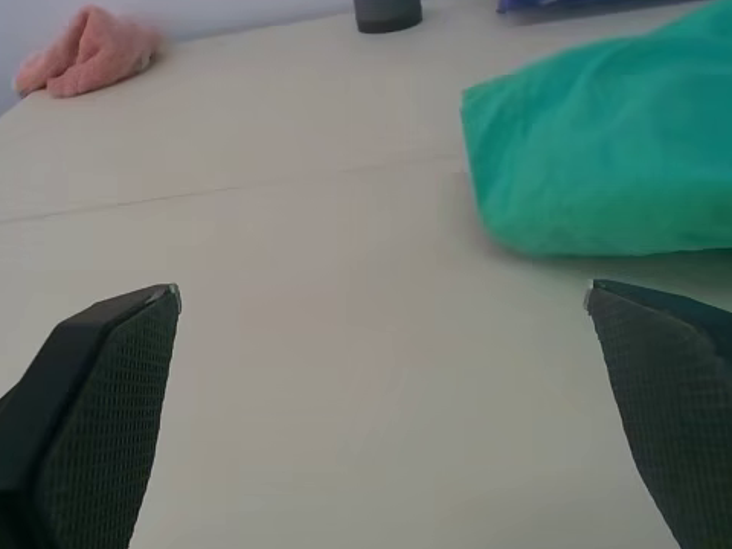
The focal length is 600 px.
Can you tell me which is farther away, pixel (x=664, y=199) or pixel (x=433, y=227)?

pixel (x=433, y=227)

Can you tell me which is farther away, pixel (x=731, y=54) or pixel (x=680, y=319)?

pixel (x=731, y=54)

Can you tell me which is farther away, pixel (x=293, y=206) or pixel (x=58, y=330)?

pixel (x=293, y=206)

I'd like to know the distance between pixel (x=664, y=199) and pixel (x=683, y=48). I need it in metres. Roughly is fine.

0.10

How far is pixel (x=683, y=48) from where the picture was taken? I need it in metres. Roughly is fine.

0.25

